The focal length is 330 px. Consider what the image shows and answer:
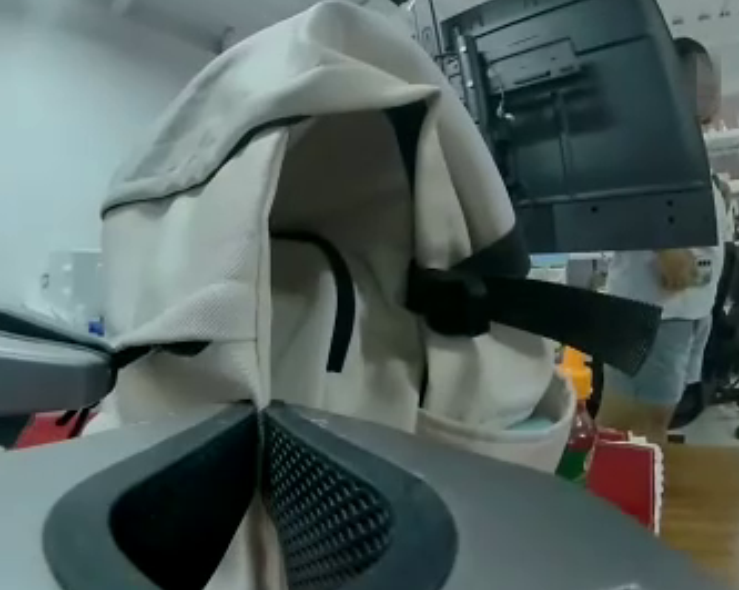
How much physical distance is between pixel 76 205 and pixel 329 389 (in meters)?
2.16

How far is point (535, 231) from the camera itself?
2.501 feet

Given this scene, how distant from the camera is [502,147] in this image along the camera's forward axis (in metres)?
0.78

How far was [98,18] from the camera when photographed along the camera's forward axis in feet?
4.13

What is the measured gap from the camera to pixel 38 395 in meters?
0.09

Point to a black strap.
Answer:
[555,311]

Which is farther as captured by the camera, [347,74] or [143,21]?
[143,21]

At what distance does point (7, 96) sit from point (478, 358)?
243.9 centimetres

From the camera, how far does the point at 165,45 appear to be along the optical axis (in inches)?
67.32

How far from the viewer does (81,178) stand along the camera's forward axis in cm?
141.3

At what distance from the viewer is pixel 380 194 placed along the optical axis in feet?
0.55

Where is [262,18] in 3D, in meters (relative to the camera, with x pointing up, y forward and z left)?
(2.200, 2.023, 0.724)

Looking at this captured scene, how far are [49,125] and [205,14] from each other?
151.5 cm

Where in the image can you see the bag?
(289,196)

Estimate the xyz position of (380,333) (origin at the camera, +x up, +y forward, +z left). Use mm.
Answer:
(-20, 177, -6)

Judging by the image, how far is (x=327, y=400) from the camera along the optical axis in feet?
0.53

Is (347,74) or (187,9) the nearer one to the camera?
(347,74)

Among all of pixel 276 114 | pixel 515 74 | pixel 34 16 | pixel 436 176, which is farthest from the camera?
pixel 34 16

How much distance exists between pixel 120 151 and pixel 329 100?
2268mm
